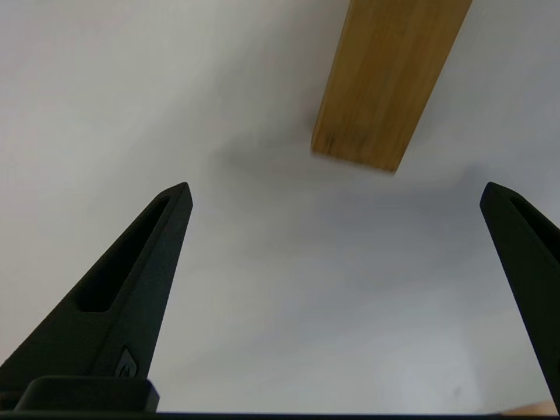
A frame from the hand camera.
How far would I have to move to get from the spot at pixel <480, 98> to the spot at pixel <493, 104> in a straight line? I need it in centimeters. About 0.7 cm
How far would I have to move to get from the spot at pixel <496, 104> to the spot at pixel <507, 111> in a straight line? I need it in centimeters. About 0.7 cm
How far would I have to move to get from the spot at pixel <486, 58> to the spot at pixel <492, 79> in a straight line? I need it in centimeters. About 1.0 cm
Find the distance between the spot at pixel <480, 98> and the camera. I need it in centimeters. About 16.7 cm
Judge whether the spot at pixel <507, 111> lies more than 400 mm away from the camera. No
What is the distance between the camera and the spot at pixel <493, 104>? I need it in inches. About 6.6 in
